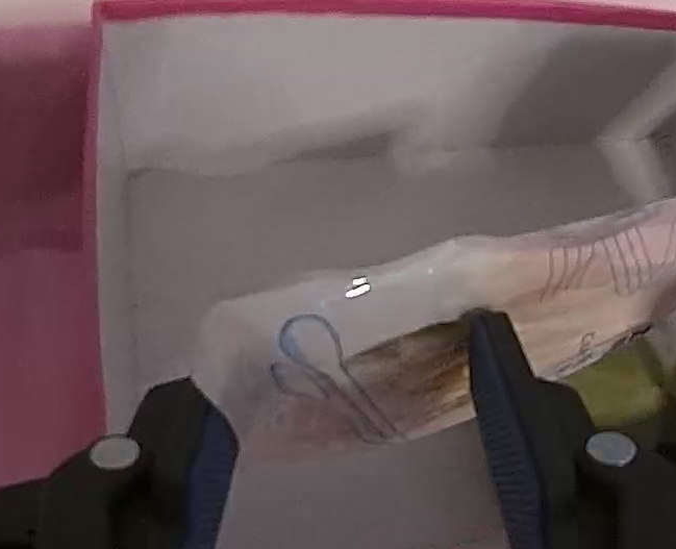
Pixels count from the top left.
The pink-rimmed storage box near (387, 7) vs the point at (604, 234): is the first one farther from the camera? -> yep
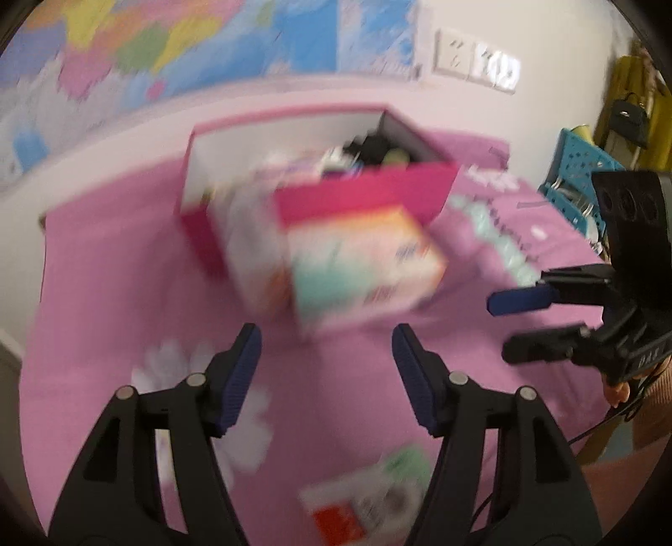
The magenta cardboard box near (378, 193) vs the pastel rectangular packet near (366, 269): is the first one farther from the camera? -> yep
